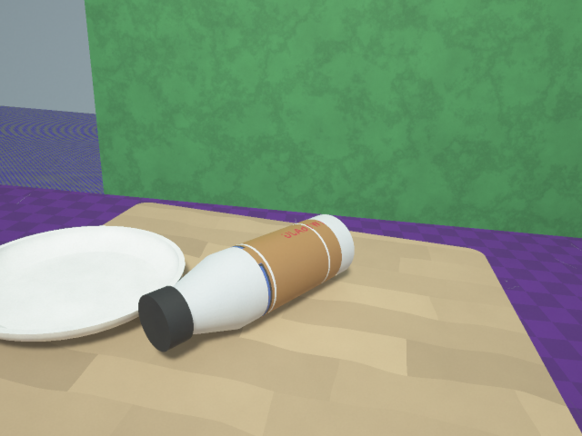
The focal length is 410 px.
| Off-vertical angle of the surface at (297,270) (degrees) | 22 |
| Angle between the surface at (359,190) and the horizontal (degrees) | 90 |
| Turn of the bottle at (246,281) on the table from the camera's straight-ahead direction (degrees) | 41 |
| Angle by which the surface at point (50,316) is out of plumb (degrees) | 90 |
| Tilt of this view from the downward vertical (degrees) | 68 |
